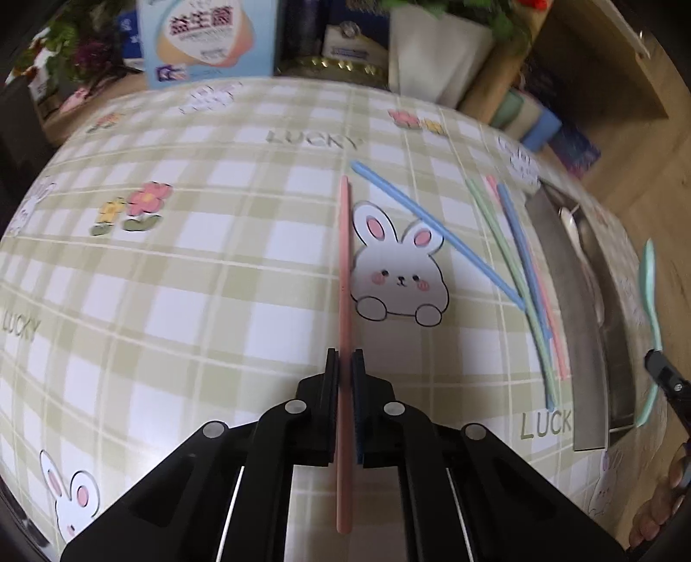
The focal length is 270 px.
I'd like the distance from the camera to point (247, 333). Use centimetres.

Approx. 13.8 cm.

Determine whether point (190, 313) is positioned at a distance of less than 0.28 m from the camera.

Yes.

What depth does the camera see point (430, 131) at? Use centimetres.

Approx. 27.8 cm.

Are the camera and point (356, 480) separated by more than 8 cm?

Yes.

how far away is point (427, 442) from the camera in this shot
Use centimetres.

Approx. 6.2 cm.

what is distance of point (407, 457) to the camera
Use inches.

Approx. 2.3 in.

